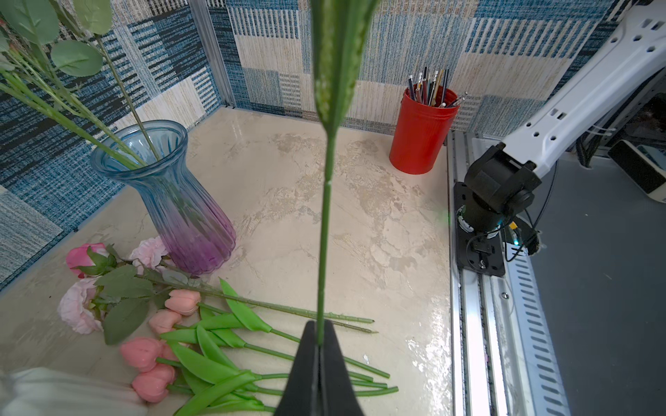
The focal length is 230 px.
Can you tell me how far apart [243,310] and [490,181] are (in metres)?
0.405

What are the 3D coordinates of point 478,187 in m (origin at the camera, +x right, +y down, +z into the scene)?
(0.245, -0.021, 0.366)

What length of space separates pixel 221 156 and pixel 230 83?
0.337m

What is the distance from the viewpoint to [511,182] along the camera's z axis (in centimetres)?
32.9

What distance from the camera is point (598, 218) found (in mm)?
454

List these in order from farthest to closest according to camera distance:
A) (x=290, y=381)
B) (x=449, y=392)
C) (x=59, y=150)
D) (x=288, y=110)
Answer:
(x=288, y=110), (x=59, y=150), (x=449, y=392), (x=290, y=381)

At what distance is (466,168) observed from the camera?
21.85 inches

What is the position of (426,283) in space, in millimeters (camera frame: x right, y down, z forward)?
(172, 127, 385)

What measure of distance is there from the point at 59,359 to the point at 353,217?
0.492m

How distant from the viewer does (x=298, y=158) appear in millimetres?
604

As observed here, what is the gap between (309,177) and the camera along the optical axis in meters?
0.559

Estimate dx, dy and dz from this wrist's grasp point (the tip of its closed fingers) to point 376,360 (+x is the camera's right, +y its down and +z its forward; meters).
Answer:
(0.074, 0.153, 0.223)

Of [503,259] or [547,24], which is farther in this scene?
[547,24]

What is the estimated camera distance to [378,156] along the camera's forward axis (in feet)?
1.963

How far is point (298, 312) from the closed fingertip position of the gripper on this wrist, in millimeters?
283

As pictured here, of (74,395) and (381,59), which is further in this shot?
(381,59)

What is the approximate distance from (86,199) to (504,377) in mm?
819

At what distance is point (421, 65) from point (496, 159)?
34.1 centimetres

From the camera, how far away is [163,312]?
338 millimetres

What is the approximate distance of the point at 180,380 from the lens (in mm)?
302

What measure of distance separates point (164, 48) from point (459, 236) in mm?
833

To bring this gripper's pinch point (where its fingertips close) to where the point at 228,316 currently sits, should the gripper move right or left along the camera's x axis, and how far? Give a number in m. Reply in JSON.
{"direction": "left", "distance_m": 0.134}

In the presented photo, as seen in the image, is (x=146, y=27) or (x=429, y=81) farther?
(x=146, y=27)

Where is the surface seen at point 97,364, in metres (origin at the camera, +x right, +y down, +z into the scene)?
(-0.310, 0.212, 0.322)

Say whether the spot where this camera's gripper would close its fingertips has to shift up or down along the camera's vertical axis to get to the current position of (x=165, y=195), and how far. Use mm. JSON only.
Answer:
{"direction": "up", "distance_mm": 58}

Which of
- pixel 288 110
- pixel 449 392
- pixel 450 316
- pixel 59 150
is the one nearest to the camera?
pixel 449 392

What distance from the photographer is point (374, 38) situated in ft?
1.875
